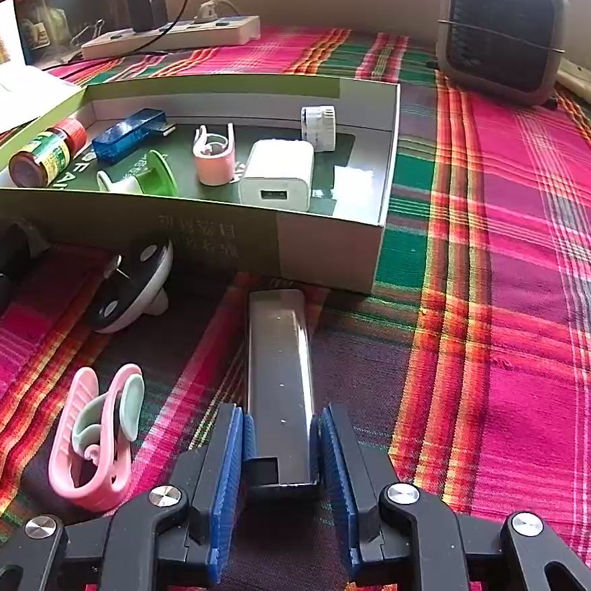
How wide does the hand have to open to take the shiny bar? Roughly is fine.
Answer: 20 mm.
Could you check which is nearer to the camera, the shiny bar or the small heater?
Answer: The shiny bar.
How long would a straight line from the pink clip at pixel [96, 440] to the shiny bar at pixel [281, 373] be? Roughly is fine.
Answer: 63 mm.
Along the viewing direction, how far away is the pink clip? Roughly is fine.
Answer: 116 mm.
